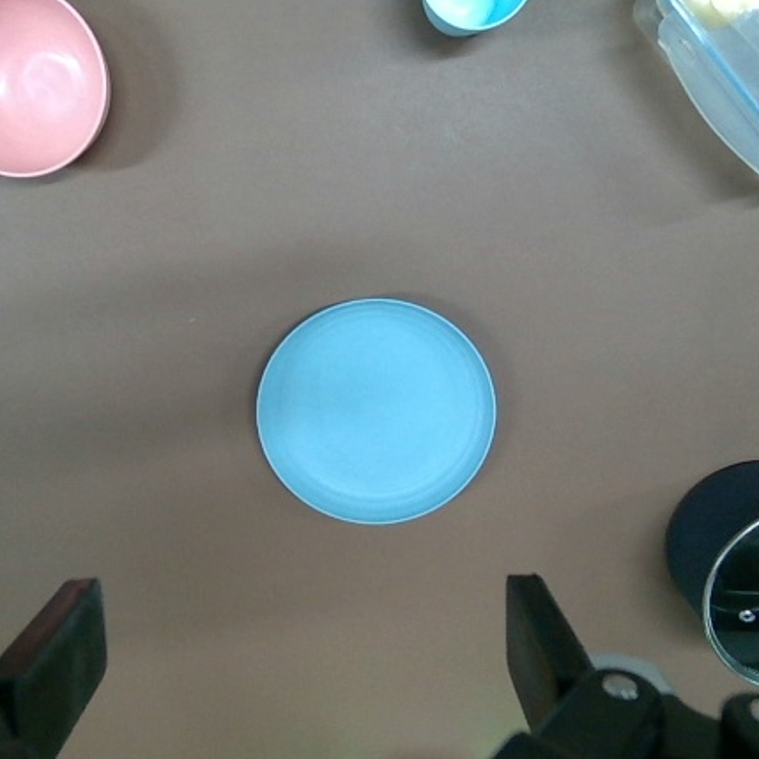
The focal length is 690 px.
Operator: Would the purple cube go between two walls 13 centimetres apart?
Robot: Not in the image
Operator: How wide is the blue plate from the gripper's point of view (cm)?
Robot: 20.5
